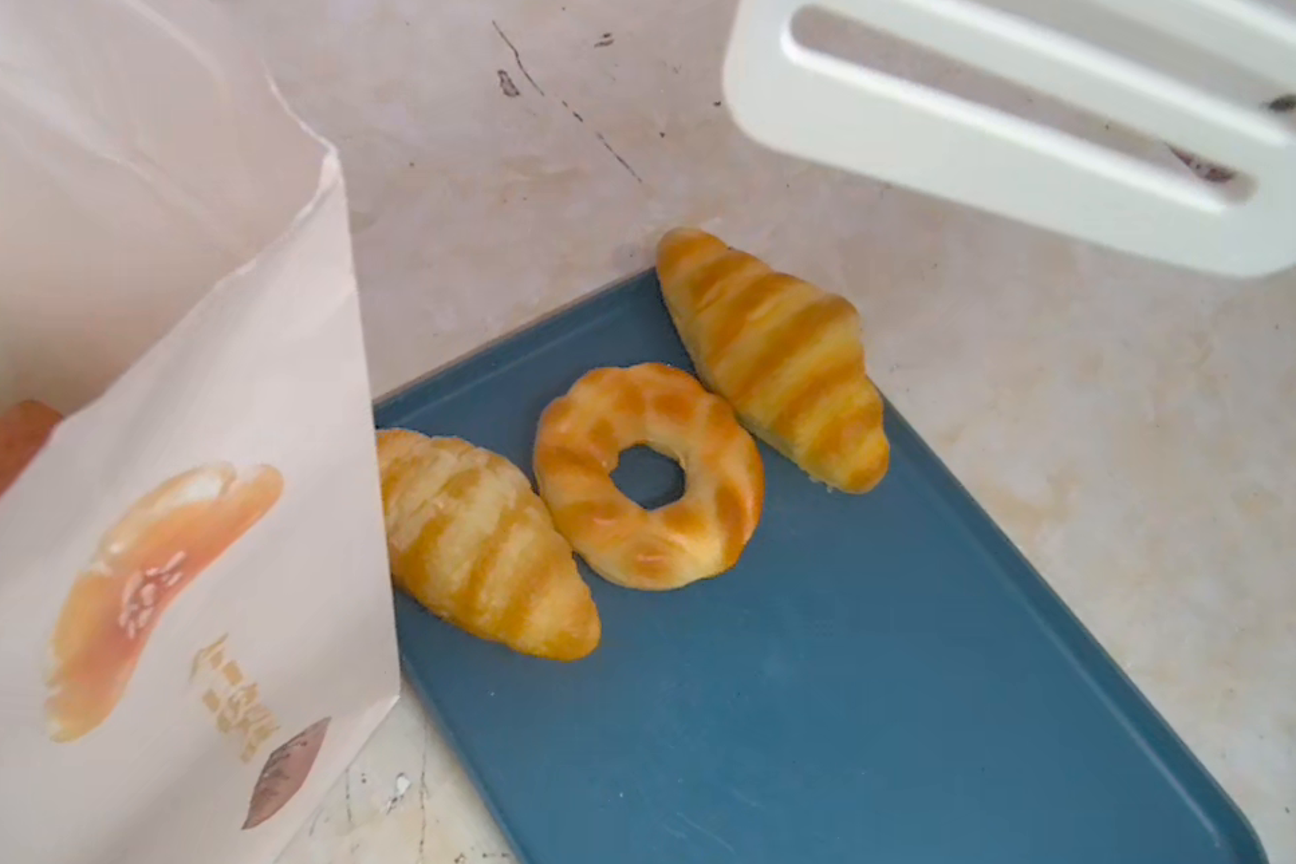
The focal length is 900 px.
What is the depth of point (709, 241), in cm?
45.1
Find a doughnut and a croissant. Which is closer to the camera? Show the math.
Doughnut: pixel (649, 493), depth ≈ 42.1 cm
Croissant: pixel (488, 547), depth ≈ 35.5 cm
Depths: 35.5 < 42.1
Answer: croissant
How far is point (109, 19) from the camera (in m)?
0.160
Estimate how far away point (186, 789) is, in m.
0.232
